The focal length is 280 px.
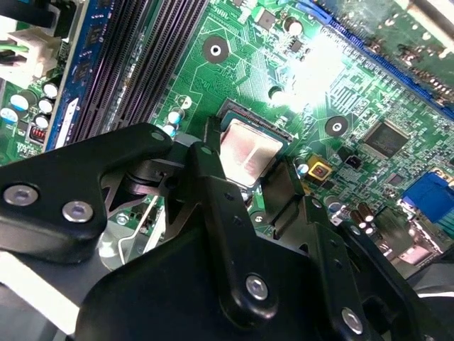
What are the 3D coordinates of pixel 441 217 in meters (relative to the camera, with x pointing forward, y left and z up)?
(0.149, -0.115, -0.026)

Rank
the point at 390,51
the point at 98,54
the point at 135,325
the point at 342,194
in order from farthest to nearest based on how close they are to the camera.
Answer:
1. the point at 342,194
2. the point at 98,54
3. the point at 390,51
4. the point at 135,325

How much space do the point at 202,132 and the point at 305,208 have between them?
68 millimetres

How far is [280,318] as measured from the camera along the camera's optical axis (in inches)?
2.63

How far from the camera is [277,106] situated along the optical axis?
0.473 ft

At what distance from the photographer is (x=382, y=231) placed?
0.177m

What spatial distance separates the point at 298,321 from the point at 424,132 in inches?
5.40

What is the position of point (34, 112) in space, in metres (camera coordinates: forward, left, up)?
(0.137, 0.095, 0.028)

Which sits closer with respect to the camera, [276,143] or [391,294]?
[391,294]

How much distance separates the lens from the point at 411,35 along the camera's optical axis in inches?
2.80

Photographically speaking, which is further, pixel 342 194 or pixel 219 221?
pixel 342 194

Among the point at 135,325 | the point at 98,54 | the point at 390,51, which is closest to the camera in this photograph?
the point at 135,325

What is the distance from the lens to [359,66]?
135 millimetres

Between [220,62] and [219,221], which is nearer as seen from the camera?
[219,221]

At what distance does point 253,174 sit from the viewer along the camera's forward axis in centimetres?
15.5

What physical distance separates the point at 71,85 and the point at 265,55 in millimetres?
85

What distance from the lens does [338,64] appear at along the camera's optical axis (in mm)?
134

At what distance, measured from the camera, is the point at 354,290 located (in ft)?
0.261

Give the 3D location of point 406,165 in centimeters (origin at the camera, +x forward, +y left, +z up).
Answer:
(16.4, -10.6, 0.2)

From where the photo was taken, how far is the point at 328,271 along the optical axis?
8.1 centimetres

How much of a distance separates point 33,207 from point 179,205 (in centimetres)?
5.3

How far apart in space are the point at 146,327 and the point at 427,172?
7.04 inches
